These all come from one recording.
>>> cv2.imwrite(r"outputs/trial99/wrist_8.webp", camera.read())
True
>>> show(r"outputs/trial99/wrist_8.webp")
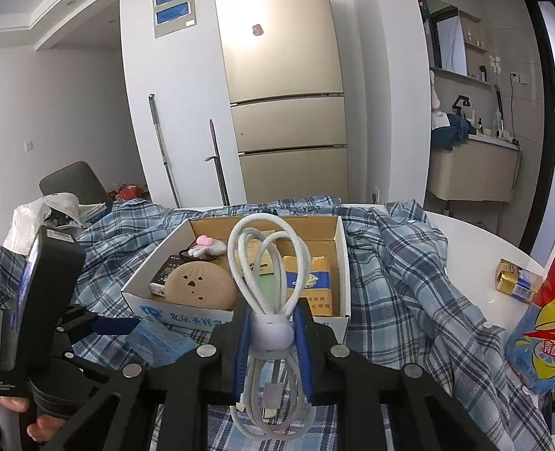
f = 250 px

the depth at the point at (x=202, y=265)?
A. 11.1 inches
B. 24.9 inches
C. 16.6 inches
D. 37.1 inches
A. 11.1 inches
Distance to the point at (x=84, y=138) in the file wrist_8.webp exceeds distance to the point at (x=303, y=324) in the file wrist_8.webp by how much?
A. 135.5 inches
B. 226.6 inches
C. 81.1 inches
C. 81.1 inches
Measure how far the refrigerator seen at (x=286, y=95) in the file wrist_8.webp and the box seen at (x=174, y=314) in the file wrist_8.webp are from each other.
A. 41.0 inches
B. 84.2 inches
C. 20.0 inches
A. 41.0 inches
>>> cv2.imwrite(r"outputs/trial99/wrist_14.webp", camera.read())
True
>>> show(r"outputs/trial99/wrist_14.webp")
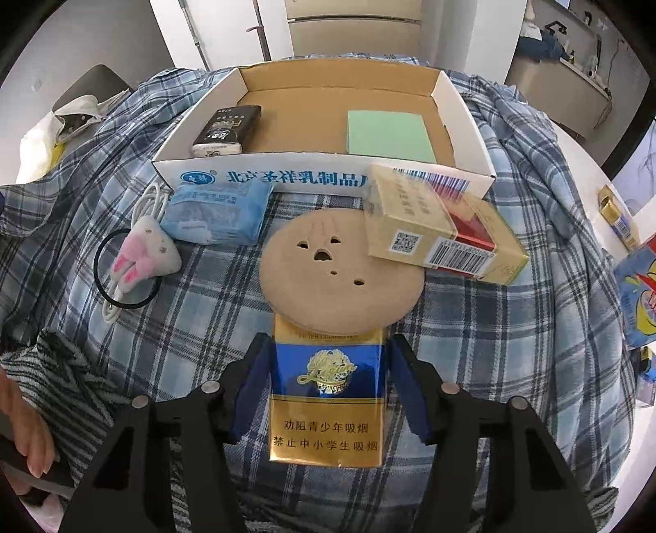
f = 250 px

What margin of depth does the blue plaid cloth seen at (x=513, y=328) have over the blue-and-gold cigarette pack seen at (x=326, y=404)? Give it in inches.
1.0 inches
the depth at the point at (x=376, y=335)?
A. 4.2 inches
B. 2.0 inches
A. 4.2 inches
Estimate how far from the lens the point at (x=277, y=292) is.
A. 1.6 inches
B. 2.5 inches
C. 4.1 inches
C. 4.1 inches
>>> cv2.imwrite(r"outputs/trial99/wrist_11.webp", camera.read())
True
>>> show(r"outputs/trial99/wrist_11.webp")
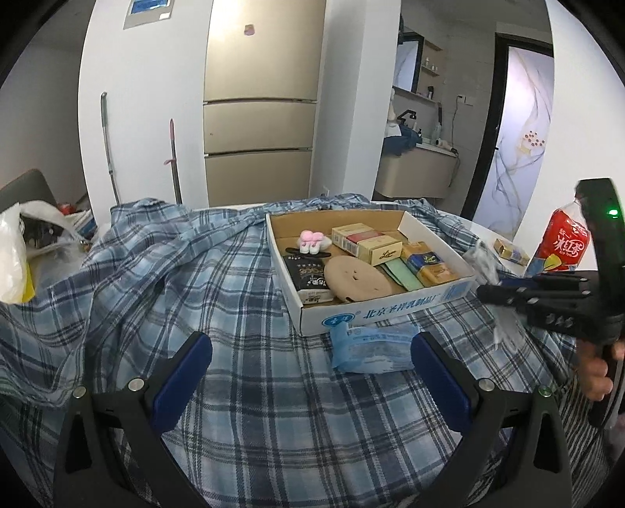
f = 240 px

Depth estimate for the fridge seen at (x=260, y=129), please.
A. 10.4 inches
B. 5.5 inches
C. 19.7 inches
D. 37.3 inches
D. 37.3 inches
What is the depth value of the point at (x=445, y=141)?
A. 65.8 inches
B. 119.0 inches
A. 65.8 inches
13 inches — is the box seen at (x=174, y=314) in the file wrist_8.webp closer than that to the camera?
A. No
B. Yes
B. Yes
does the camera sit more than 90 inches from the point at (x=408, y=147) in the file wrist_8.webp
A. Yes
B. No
B. No
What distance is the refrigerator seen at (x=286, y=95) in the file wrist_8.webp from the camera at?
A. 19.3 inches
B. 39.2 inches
B. 39.2 inches
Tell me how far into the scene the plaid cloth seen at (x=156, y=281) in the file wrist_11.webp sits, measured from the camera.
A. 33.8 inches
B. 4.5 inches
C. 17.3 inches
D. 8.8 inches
D. 8.8 inches
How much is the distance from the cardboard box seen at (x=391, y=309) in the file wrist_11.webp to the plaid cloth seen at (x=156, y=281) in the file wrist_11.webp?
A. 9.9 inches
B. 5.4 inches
A. 9.9 inches
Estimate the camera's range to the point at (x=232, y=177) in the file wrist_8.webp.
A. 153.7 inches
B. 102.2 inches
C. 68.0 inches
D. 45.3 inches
C. 68.0 inches
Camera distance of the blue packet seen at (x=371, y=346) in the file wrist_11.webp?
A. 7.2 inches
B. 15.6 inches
A. 7.2 inches
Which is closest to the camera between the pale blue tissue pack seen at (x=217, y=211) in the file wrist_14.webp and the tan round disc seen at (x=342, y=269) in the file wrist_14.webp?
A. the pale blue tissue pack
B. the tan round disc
B. the tan round disc
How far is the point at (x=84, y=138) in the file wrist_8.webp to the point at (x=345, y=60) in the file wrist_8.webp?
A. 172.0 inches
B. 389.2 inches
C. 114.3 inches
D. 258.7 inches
C. 114.3 inches
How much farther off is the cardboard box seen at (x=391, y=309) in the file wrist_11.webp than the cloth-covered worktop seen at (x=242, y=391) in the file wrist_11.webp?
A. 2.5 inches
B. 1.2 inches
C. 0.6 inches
A. 2.5 inches
